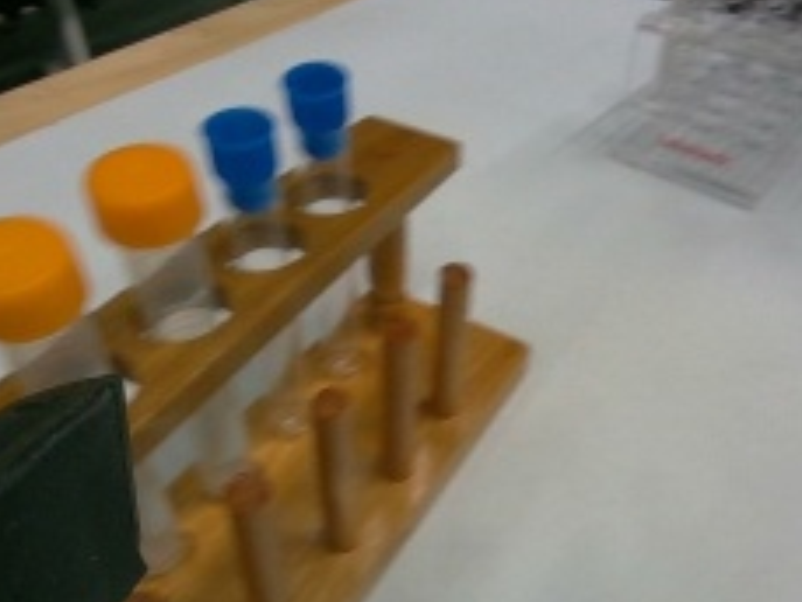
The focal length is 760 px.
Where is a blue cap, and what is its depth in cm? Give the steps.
Position in the image: (236, 127)
Opposite edges: (235, 111), (248, 211)
Apparent size = √((248 − 235)² + (211 − 111)²) = 101 px
Physical size ≈ 2.2 cm
Depth = focal length × physical size ÷ apparent size = 760 × 2.2 ÷ 101 = 16.6 cm
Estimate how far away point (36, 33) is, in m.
1.933
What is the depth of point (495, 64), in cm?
48.1
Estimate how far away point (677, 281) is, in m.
0.329
